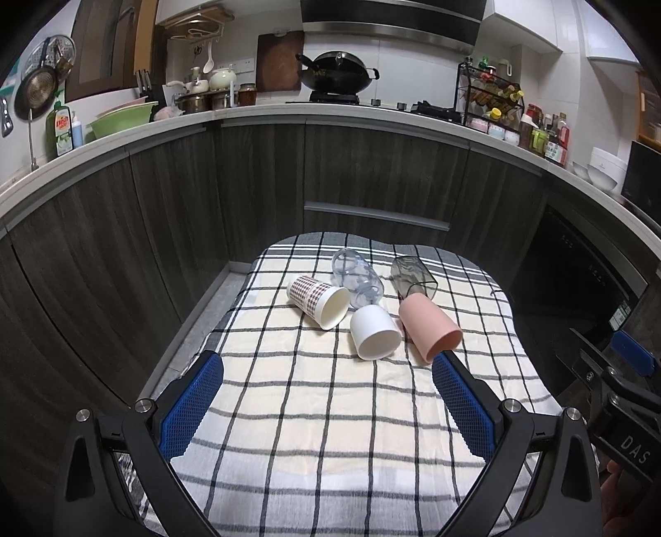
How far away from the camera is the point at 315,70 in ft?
2.38

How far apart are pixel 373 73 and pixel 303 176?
22.58 inches

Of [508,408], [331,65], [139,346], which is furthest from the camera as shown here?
[331,65]

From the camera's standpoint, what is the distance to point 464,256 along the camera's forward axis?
982mm

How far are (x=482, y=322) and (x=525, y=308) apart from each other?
0.66m

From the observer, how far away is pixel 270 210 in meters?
1.01

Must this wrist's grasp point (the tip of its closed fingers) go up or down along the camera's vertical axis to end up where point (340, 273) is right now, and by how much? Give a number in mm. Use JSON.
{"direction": "up", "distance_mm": 46}

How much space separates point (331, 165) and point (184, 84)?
1062 millimetres

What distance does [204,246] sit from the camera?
955 mm

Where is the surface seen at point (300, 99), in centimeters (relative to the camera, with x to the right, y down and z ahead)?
(-15.1, -100.0, 114.2)

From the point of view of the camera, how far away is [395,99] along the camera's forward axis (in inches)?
42.24

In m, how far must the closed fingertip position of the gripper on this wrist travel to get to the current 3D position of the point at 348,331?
0.29

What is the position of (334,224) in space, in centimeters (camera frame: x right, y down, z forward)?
(2.8, -22.3, 100.2)

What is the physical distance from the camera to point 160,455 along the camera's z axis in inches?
1.74

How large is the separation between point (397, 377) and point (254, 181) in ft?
2.92

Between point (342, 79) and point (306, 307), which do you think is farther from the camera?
point (342, 79)

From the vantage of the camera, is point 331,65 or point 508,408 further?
point 331,65

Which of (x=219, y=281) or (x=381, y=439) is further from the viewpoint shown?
(x=219, y=281)

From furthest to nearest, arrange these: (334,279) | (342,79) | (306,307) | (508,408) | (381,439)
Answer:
1. (342,79)
2. (334,279)
3. (306,307)
4. (381,439)
5. (508,408)

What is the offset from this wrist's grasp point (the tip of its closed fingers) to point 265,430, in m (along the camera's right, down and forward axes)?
(-0.076, 0.152, 0.139)

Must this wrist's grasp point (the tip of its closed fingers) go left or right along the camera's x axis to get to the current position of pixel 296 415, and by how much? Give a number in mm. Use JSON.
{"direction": "left", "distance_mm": 40}

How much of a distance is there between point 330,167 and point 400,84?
2.464 feet

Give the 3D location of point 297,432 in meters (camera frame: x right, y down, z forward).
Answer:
(-0.037, 0.189, 0.272)

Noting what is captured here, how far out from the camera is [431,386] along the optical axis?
33.1 cm

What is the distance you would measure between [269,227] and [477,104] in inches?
50.23

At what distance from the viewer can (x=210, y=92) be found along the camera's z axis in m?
1.00

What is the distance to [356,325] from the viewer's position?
36.4 cm
